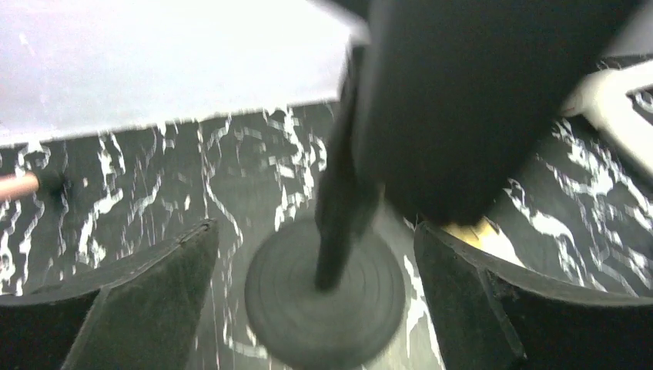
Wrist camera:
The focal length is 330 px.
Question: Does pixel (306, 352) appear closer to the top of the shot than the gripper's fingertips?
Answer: no

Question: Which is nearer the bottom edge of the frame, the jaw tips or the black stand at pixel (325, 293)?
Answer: the black stand at pixel (325, 293)

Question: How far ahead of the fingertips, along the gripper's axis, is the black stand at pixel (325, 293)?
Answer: 0.005 m

